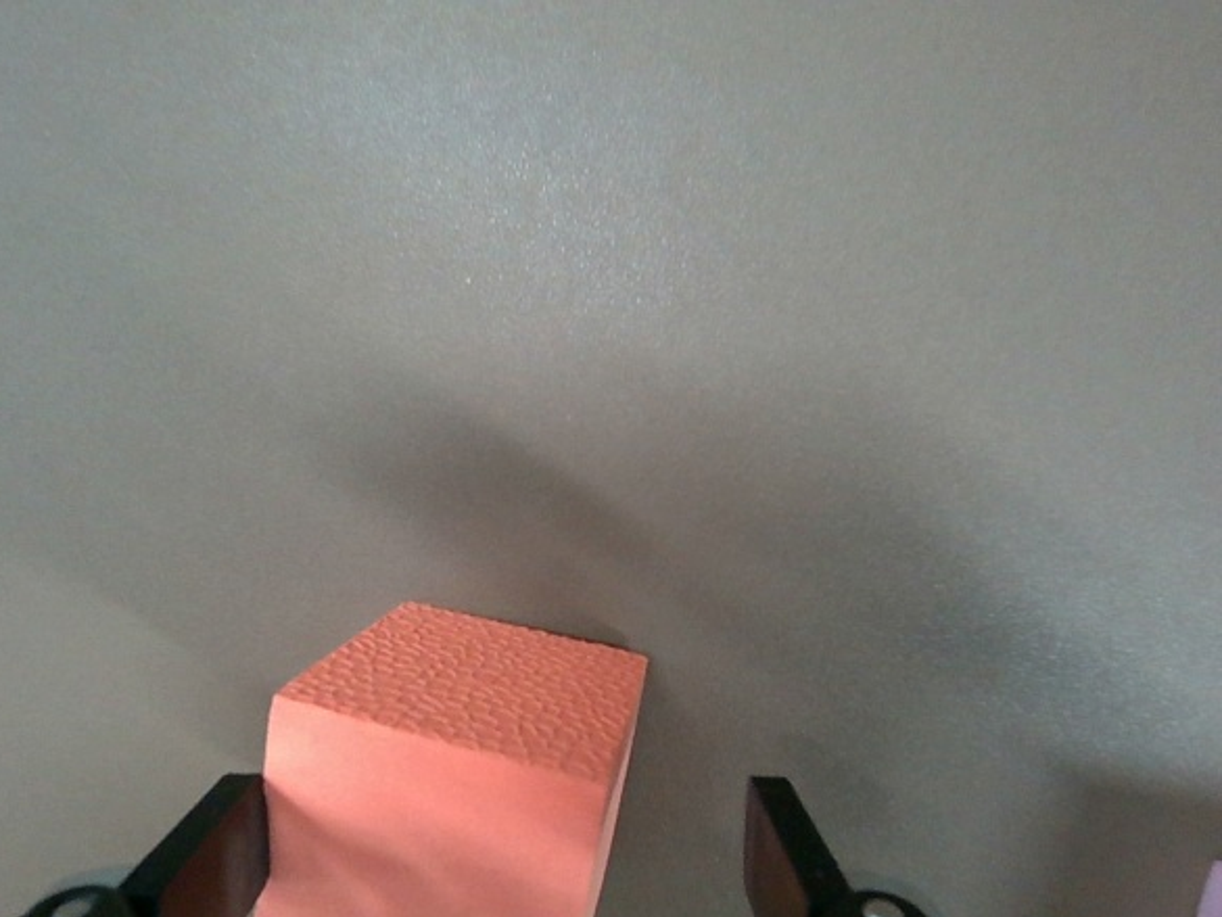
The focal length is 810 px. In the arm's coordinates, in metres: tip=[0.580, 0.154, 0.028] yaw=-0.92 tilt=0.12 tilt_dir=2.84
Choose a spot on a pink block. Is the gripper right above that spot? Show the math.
Pink block: at (450, 757)
Going straight down, the gripper lands at: (509, 816)
Error right in the picture ≈ -0.006 m
Error up in the picture ≈ 0.023 m
Picture right, in the arm's axes = (cos(yaw), sin(yaw)) = (cos(-0.92), sin(-0.92)) = (0.606, -0.796)
Picture up, in the arm's axes = (-sin(yaw), cos(yaw)) = (0.796, 0.606)
Move = error right · picture right + error up · picture up = -0.006 · (0.606, -0.796) + 0.023 · (0.796, 0.606) = (0.015, 0.019) m
New position = tip + move = (0.580, 0.154) + (0.015, 0.019) = (0.595, 0.173) m
Length of the move = √(0.015² + 0.019²) = 0.024 m
Lined up (within 0.02 m)? 0.024 ≥ 0.02, so no
